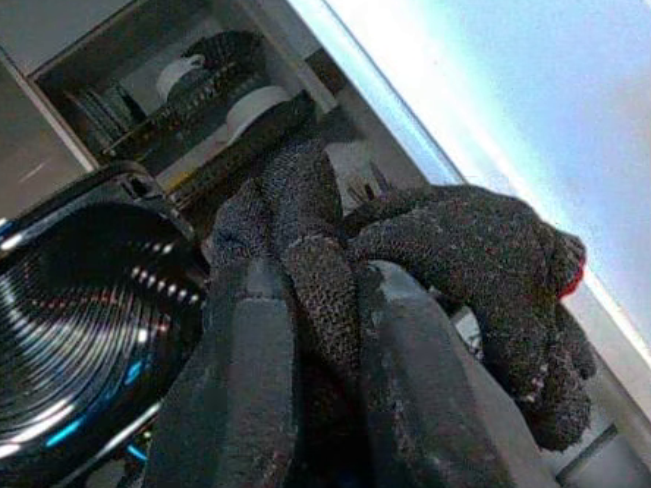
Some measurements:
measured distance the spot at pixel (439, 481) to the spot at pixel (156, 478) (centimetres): 3
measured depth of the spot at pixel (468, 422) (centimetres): 6
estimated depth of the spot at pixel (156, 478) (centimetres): 6
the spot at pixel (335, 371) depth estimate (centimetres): 8
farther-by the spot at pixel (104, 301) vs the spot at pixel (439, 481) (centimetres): 63
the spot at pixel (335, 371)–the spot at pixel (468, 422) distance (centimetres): 2
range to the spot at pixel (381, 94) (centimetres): 33
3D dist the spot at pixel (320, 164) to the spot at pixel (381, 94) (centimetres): 22
